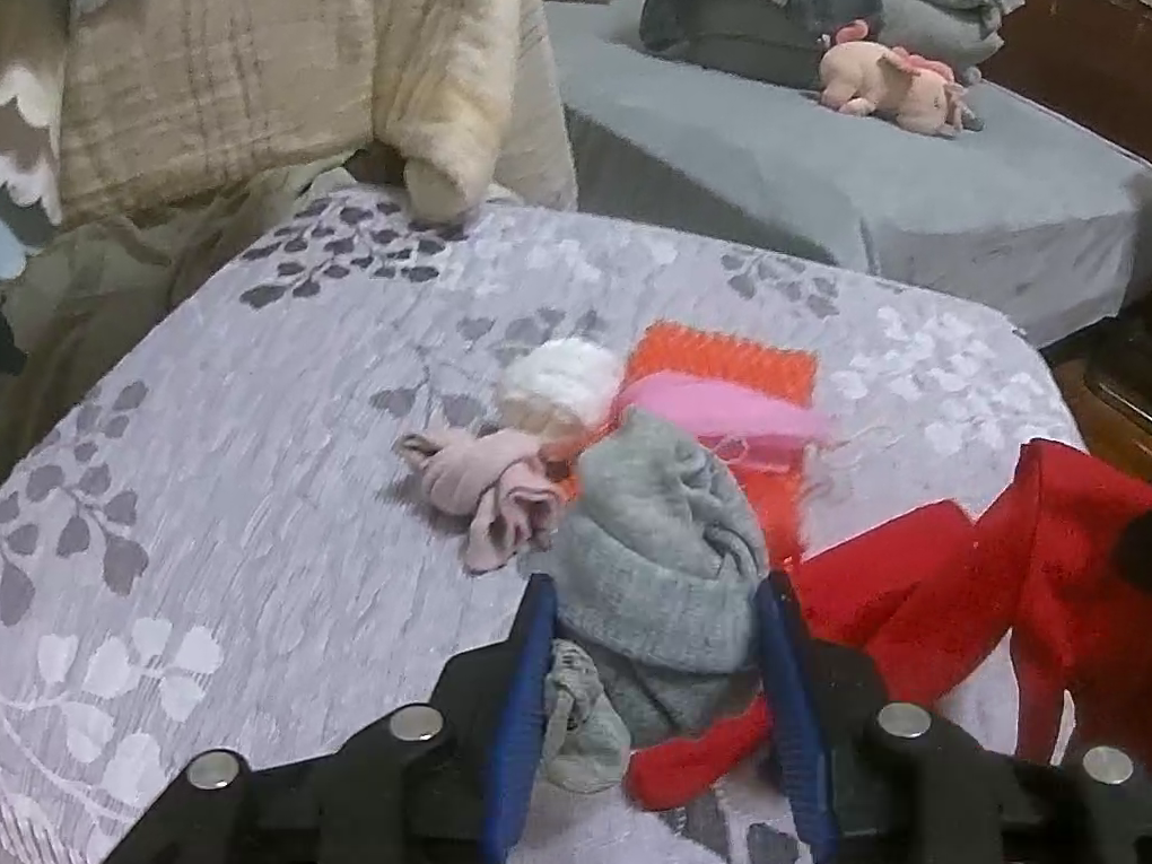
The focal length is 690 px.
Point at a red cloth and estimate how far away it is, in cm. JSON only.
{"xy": [1150, 675], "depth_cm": 13.4}
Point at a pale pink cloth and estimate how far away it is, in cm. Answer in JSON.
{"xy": [490, 481], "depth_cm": 25.1}
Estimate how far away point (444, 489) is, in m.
0.255
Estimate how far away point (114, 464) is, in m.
0.249
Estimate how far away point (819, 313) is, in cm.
44.8
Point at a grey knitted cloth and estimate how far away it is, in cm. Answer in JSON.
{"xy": [654, 563], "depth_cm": 10.8}
